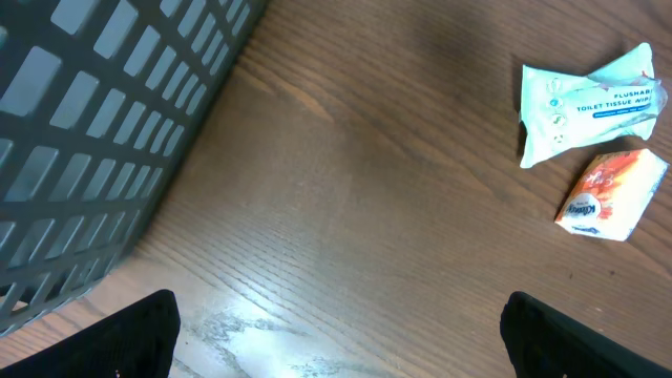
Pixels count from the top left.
(1) Measuring x from the photo's centre, increasing to the right, is the orange-and-white packet near x=620, y=183's horizontal error negative or positive?
Options: negative | positive
Solution: positive
(2) Does a leftward nudge carry the orange-and-white packet near x=620, y=183 away from the centre or toward the centre of the image?
Options: toward the centre | away from the centre
Solution: toward the centre
